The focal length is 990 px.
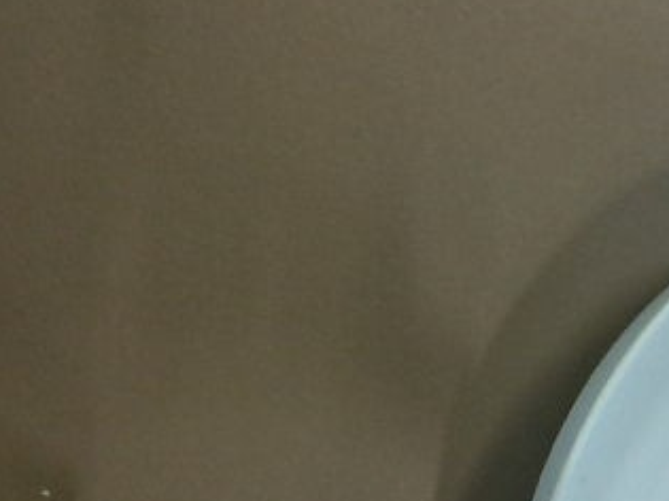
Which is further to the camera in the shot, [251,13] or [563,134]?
[563,134]

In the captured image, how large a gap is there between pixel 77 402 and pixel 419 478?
0.065 m

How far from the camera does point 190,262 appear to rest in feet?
0.583

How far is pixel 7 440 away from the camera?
17.1 cm

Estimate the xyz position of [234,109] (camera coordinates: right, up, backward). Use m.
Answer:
(-0.018, 0.025, -0.178)

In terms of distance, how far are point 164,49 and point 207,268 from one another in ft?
0.128

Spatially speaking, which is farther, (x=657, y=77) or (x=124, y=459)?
(x=657, y=77)

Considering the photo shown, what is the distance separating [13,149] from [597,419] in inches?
4.61

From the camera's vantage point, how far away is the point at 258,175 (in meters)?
0.180

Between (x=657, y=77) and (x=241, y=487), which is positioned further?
(x=657, y=77)

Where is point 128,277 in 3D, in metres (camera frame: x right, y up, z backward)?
(-0.035, -0.004, -0.175)

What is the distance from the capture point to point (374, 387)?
0.189 metres

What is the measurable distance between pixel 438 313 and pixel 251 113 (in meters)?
0.053

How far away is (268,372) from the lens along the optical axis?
183 millimetres

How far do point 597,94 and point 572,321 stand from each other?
0.156 feet

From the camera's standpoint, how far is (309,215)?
183mm

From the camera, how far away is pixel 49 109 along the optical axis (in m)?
0.169

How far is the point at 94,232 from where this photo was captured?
172 mm

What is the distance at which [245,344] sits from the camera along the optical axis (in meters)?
0.182

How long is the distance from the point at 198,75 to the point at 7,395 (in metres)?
0.062

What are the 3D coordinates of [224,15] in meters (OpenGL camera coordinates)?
(-0.020, 0.042, -0.176)
